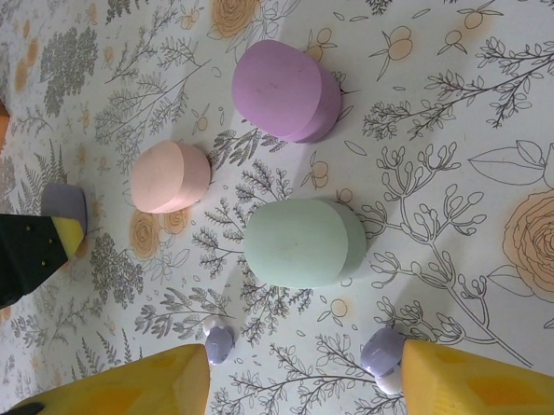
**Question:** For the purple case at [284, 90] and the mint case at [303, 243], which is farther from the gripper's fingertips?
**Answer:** The purple case

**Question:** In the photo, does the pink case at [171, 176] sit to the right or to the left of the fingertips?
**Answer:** Left

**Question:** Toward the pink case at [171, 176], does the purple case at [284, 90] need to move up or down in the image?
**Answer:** Down

